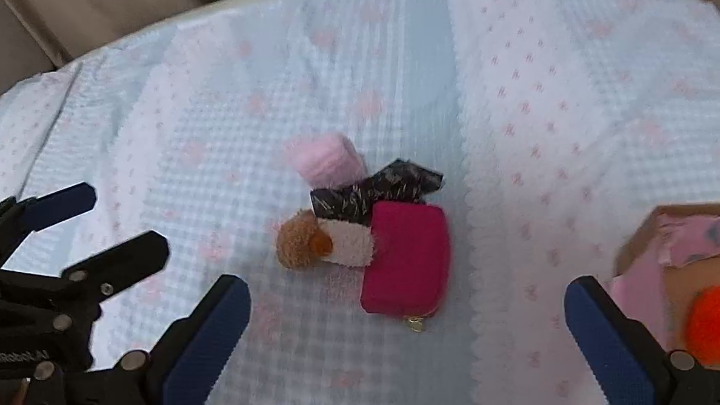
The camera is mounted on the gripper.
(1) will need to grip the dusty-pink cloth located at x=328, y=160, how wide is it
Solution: Close to 6.3 cm.
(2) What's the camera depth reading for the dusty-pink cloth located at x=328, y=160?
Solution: 31.6 cm, roughly.
